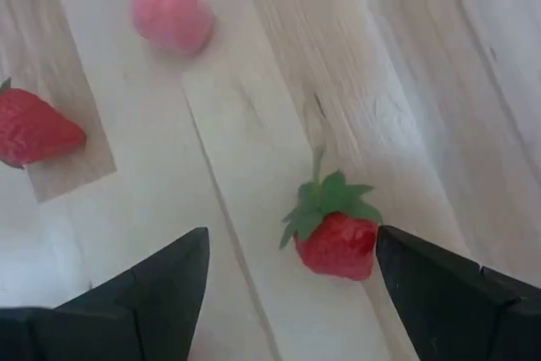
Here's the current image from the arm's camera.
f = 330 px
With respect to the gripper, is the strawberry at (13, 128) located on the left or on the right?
left
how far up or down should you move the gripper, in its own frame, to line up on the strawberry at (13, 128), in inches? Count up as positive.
1.2
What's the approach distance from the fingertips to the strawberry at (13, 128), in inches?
1.5
